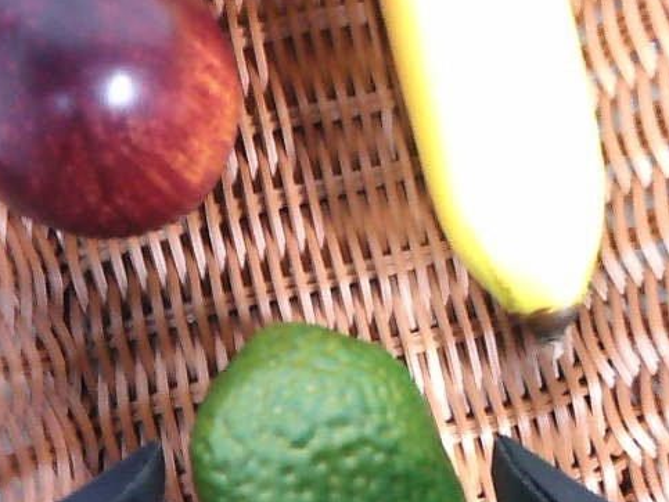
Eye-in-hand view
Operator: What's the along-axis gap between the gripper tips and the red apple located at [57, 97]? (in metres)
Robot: 0.011 metres
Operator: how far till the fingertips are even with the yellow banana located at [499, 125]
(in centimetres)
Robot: 3.3 centimetres
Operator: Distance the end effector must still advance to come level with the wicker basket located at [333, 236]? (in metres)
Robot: 0.061 metres
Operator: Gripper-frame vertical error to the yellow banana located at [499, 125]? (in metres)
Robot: up: 0.060 metres
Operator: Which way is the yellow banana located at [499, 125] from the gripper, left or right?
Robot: right
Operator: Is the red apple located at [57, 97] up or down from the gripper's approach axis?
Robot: up
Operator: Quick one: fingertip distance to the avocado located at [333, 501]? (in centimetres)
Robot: 1.4 centimetres
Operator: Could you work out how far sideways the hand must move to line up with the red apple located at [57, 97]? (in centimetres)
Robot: left: 4.9 centimetres
